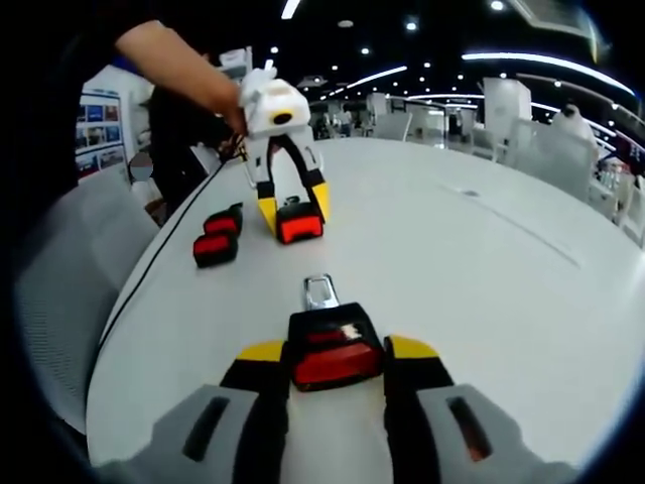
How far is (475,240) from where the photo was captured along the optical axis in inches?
8.36

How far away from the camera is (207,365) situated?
4.48 inches

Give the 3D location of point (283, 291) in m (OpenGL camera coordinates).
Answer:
(-0.039, -0.038, -0.175)

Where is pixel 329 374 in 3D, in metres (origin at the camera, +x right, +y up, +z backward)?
(0.000, -0.063, -0.093)

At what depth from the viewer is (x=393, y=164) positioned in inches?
22.21

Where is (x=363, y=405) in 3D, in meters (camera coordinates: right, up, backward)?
(0.018, -0.086, -0.091)

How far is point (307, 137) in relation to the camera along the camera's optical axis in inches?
9.85

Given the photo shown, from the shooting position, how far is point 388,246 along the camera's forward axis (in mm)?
219

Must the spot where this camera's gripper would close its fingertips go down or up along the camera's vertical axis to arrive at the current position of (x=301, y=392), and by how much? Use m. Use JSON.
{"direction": "down", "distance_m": 0.021}

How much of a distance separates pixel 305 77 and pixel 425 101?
135.84 inches

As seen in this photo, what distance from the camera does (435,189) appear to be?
368 millimetres

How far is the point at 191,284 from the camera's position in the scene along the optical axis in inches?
7.48

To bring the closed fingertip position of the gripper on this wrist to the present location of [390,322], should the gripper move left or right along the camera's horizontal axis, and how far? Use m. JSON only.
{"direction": "right", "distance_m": 0.039}

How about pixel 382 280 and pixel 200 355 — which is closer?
pixel 200 355

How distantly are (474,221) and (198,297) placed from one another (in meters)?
0.350

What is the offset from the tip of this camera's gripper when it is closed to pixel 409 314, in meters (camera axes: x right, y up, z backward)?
(0.054, 0.013, -0.017)

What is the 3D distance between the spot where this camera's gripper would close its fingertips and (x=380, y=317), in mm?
39

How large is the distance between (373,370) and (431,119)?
652.1 cm

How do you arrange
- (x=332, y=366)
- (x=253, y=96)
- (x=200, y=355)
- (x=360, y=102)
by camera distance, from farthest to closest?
(x=360, y=102), (x=253, y=96), (x=200, y=355), (x=332, y=366)

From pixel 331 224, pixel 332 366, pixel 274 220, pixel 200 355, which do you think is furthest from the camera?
pixel 331 224

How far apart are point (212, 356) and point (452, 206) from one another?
36.1 cm

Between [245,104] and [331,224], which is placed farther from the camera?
[331,224]

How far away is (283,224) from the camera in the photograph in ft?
0.742

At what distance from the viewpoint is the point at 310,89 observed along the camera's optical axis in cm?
510.2

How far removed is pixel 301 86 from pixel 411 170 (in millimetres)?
6312

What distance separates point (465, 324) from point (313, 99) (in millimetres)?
6942

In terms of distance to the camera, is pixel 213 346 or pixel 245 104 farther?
pixel 245 104
